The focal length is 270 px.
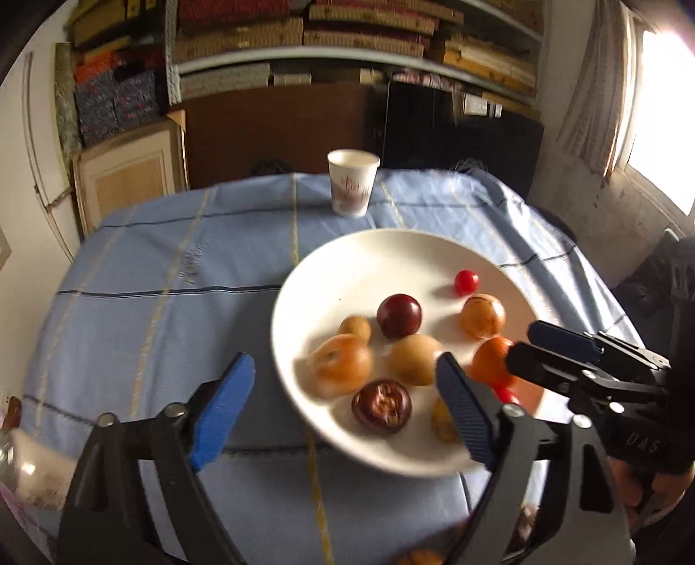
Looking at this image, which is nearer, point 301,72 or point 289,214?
point 289,214

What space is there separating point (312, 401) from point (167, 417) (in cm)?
11.7

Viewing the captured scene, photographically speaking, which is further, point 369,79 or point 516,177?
point 516,177

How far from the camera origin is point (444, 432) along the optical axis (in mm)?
150

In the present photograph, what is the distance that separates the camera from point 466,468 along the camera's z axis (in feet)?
0.42

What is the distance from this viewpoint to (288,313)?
0.22 meters

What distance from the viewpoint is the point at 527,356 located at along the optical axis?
0.11 m

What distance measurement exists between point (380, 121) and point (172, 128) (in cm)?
90.0

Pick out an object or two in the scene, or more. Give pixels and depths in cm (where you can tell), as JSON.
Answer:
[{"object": "paper cup", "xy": [352, 183], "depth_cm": 34.2}, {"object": "white plate", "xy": [369, 269], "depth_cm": 28.9}, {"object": "round tan fruit", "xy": [415, 358], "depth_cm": 18.7}, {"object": "jar", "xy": [26, 465]}, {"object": "orange-brown fruit", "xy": [343, 364], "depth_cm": 17.8}]

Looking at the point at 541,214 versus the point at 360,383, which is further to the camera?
the point at 541,214

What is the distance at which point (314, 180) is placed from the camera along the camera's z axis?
17.92 inches

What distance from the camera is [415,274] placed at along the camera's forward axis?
0.967 feet

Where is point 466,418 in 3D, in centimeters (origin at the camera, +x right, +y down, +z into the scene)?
(4.3, 4.7, 7.9)

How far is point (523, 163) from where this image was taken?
3.740ft

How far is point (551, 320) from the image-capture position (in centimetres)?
26.5

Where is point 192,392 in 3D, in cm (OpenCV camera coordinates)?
(-12.7, 8.9, 18.6)

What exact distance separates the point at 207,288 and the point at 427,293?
239 mm

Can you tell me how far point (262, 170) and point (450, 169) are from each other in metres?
0.88
